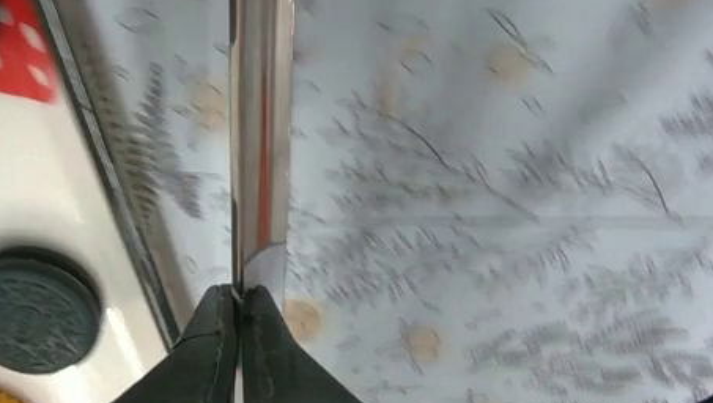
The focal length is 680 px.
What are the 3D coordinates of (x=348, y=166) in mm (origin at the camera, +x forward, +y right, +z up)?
(194, -3, 10)

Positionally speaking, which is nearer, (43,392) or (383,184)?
(383,184)

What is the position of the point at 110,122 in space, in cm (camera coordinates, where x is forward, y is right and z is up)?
(18.1, -6.8, 2.2)

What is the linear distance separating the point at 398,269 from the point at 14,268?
0.117 meters

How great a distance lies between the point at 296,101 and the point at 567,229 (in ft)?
0.292

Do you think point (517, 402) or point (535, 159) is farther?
point (517, 402)

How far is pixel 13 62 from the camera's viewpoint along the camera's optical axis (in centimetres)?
16.5

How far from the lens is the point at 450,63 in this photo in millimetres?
180

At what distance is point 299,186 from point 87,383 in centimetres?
11.3

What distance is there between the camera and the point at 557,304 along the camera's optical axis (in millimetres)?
227

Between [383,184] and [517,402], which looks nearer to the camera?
[383,184]

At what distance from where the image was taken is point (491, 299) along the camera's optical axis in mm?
225

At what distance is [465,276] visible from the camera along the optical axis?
0.219 m

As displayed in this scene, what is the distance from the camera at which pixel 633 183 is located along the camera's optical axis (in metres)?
0.204

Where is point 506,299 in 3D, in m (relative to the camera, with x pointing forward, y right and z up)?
(0.225, 0.046, -0.031)

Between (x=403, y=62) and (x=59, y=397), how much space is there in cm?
17.2

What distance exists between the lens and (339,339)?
23.1cm

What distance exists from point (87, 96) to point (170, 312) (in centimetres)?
7.9

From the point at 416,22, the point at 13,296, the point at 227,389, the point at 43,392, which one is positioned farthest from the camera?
the point at 43,392

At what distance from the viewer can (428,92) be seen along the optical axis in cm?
18.4

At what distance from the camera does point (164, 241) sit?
0.670 feet

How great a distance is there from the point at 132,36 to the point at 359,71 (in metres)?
0.059

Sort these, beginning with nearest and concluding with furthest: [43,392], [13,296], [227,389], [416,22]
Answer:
1. [227,389]
2. [416,22]
3. [13,296]
4. [43,392]
